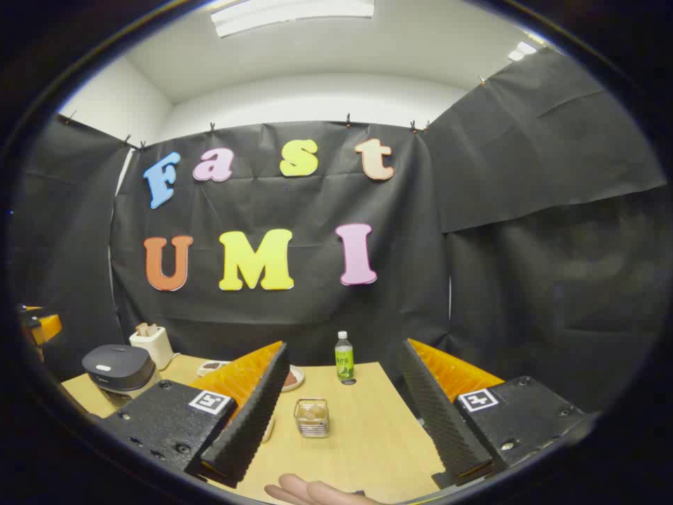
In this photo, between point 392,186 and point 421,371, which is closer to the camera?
point 421,371

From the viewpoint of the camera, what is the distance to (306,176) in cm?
108.6

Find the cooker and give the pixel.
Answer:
[119, 368]

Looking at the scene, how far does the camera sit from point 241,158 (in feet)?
3.433

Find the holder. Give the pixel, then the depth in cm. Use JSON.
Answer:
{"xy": [312, 418], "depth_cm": 37.6}

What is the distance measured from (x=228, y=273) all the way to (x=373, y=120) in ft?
4.346

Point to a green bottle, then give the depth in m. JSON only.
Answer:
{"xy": [344, 358], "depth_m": 0.704}

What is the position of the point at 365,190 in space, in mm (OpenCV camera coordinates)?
(146, -357, 1099)

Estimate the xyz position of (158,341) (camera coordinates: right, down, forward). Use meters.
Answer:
(-0.744, 0.409, 0.645)

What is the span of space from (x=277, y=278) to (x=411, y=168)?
3.124 feet

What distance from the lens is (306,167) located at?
1084 millimetres

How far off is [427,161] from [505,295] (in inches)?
35.54

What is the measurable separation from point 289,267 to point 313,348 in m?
0.452

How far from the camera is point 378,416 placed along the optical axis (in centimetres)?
46.1

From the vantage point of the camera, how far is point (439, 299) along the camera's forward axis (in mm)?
1023

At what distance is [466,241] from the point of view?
3.018 feet

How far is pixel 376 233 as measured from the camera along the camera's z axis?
41.29 inches

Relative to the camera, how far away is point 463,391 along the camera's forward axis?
0.246ft

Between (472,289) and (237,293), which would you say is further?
(237,293)

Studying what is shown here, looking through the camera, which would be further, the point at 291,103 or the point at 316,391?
the point at 291,103
